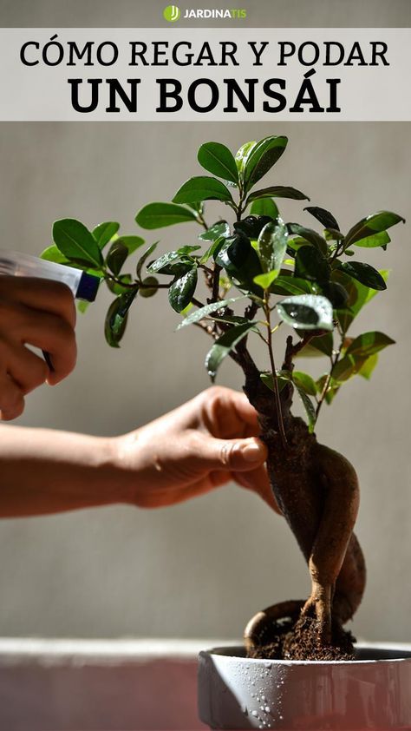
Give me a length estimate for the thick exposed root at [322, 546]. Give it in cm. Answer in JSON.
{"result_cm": 19.3}
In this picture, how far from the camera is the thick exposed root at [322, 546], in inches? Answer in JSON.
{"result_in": 35.2}
